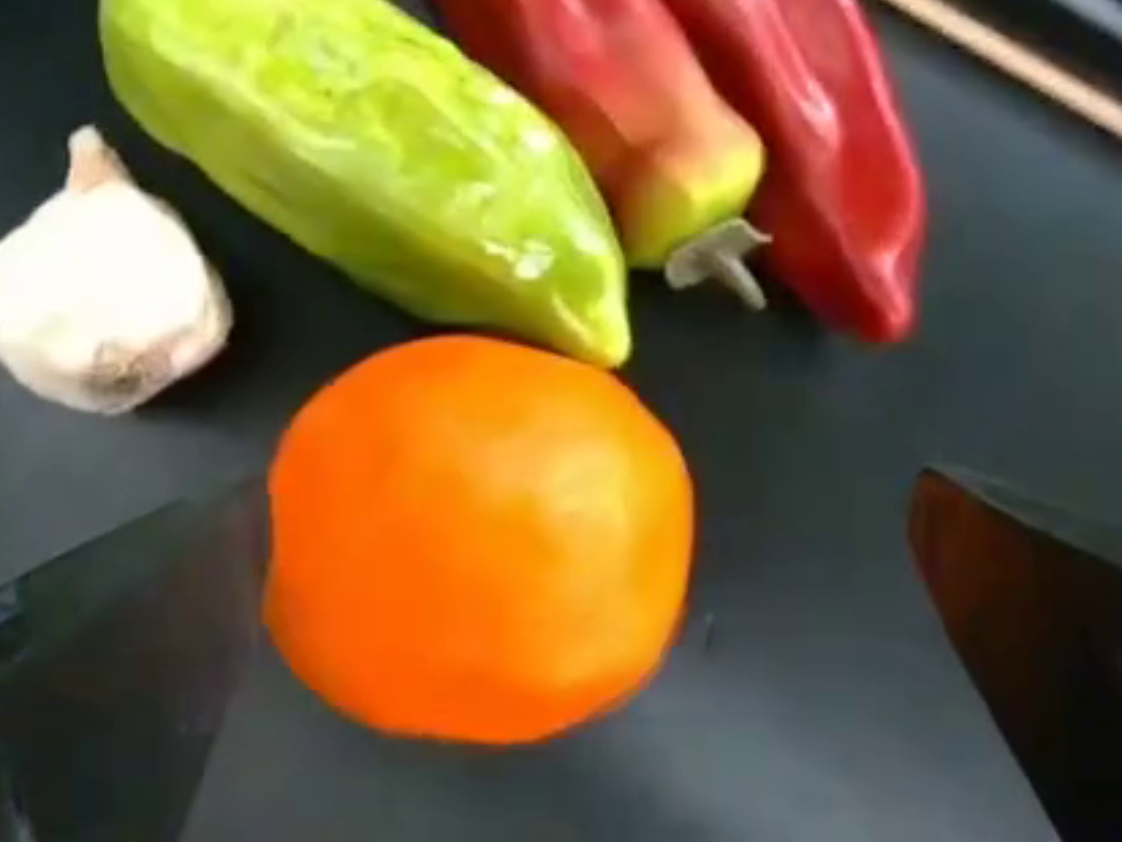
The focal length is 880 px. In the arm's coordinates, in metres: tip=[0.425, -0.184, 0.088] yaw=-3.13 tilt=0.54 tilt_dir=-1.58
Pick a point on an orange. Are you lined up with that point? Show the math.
Orange: at (484, 539)
Spot straight below the gripper: (590, 507)
Gap right in the image ≈ -0.016 m
Gap up in the image ≈ -0.005 m
Image right, in the arm's axes = (cos(yaw), sin(yaw)) = (cos(-3.13), sin(-3.13)) = (-1.000, -0.012)
Image up, in the arm's axes = (-sin(yaw), cos(yaw)) = (0.012, -1.000)
Move = gap right × image right + gap up × image up = -0.016 × (-1.000, -0.012) + (-0.005) × (0.012, -1.000) = (0.016, 0.005) m
New position = tip + move = (0.425, -0.184) + (0.016, 0.005) = (0.441, -0.179) m
Distance to move = √(0.016² + 0.005²) = 0.017 m
Lined up (within 0.02 m)? 0.017 < 0.02, so yes
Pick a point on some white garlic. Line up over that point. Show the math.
White garlic: at (104, 294)
Spot straight below the gripper: (590, 507)
Gap right in the image ≈ -0.089 m
Gap up in the image ≈ 0.039 m
Image right, in the arm's axes = (cos(yaw), sin(yaw)) = (cos(-3.13), sin(-3.13)) = (-1.000, -0.012)
Image up, in the arm's axes = (-sin(yaw), cos(yaw)) = (0.012, -1.000)
Move = gap right × image right + gap up × image up = -0.089 × (-1.000, -0.012) + 0.039 × (0.012, -1.000) = (0.089, -0.038) m
New position = tip + move = (0.425, -0.184) + (0.089, -0.038) = (0.514, -0.222) m
Distance to move = √(0.089² + (-0.038)²) = 0.097 m
Already lined up (within 0.02 m)? 0.097 ≥ 0.02, so no
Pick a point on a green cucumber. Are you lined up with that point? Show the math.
Green cucumber: at (362, 137)
Spot straight below the gripper: (590, 507)
Gap right in the image ≈ -0.040 m
Gap up in the image ≈ 0.067 m
Image right, in the arm's axes = (cos(yaw), sin(yaw)) = (cos(-3.13), sin(-3.13)) = (-1.000, -0.012)
Image up, in the arm's axes = (-sin(yaw), cos(yaw)) = (0.012, -1.000)
Move = gap right × image right + gap up × image up = -0.040 × (-1.000, -0.012) + 0.067 × (0.012, -1.000) = (0.041, -0.067) m
New position = tip + move = (0.425, -0.184) + (0.041, -0.067) = (0.466, -0.251) m
Distance to move = √(0.041² + (-0.067)²) = 0.079 m
Lined up (within 0.02 m)? 0.079 ≥ 0.02, so no
